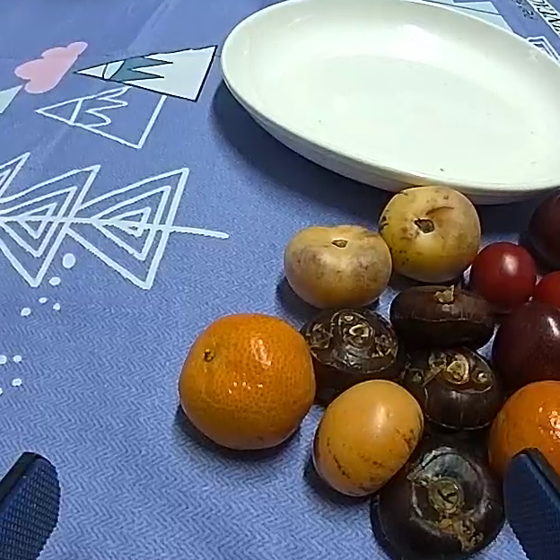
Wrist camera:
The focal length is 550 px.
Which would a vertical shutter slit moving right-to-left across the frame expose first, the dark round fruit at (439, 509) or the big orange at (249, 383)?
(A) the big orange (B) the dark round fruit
(B)

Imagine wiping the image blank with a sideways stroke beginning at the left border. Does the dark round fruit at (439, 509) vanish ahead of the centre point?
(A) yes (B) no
(B)

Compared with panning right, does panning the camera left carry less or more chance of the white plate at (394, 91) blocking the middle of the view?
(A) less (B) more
(A)

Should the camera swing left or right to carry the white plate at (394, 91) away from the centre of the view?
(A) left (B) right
(A)

